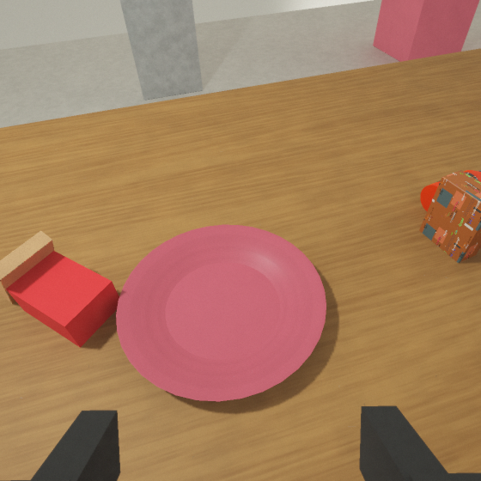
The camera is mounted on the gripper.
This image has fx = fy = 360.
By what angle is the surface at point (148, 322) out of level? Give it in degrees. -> ~24 deg
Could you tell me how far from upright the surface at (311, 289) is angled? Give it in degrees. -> ~64 deg
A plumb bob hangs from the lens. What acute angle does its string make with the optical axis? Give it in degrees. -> ~44 deg
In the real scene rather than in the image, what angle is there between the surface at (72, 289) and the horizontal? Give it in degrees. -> ~0 deg
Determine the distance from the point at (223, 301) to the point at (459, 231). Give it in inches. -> ~11.3 inches
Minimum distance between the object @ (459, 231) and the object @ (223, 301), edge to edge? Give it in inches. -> ~6.7 inches
